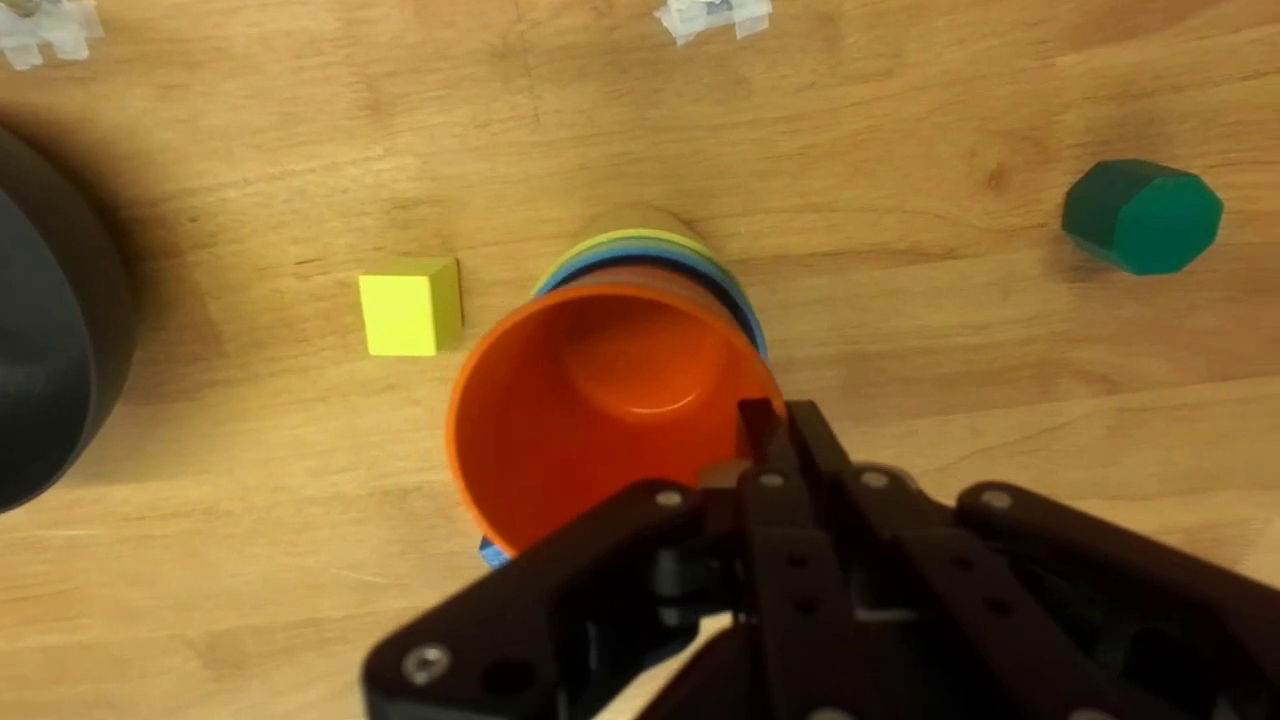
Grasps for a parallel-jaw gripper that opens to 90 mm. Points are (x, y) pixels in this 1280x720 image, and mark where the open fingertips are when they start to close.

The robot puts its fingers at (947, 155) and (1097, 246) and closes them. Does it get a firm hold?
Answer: No

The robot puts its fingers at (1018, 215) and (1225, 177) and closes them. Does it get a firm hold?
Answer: Yes

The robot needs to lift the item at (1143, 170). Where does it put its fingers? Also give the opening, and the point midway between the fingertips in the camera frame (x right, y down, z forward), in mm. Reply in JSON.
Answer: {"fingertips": [[1077, 278], [1164, 134]], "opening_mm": 61, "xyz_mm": [192, -62, 296]}

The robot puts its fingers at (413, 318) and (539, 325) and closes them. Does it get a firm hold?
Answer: No

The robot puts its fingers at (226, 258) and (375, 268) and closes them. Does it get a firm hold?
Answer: No

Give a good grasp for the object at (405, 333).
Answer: [[356, 292], [484, 301]]

